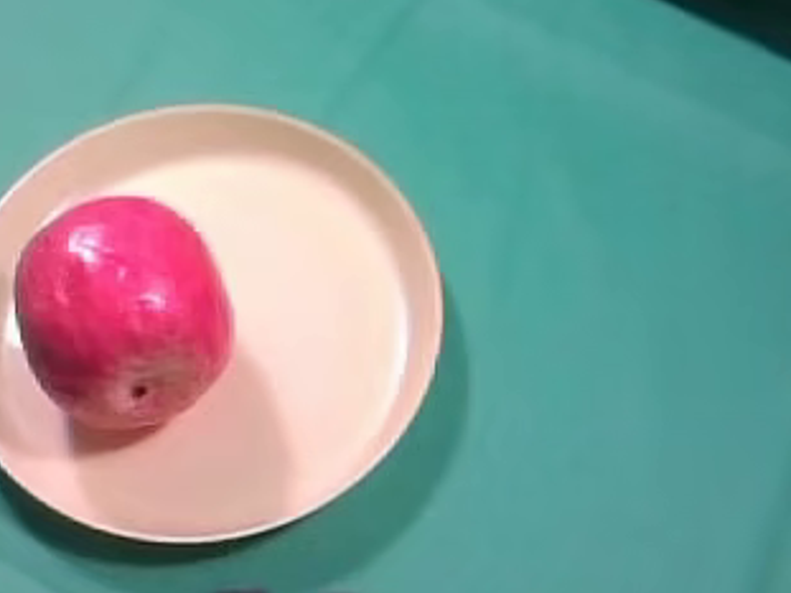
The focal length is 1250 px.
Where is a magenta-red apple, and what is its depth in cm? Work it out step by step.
Position in the image: (120, 291)
Edges: (85, 202), (159, 424)
Size in the image = √((159 − 85)² + (424 − 202)²) = 234 px
Actual size ≈ 8.3 cm
Distance = focal length × actual size ÷ size in the image = 1250 × 8.3 ÷ 234 = 44.3 cm
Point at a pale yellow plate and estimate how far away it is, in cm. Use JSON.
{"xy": [324, 258], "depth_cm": 49.6}
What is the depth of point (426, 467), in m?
0.460
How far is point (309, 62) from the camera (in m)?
0.545
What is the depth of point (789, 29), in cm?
54.8
